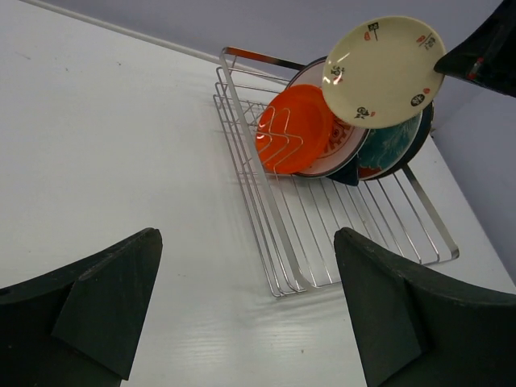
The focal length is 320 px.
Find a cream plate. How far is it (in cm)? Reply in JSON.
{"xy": [380, 80], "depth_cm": 41.0}
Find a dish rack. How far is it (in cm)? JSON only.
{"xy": [296, 214], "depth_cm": 52.5}
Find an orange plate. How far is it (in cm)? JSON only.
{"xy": [296, 121], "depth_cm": 51.2}
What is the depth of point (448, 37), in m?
0.72
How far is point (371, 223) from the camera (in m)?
0.60
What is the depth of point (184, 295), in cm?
37.7
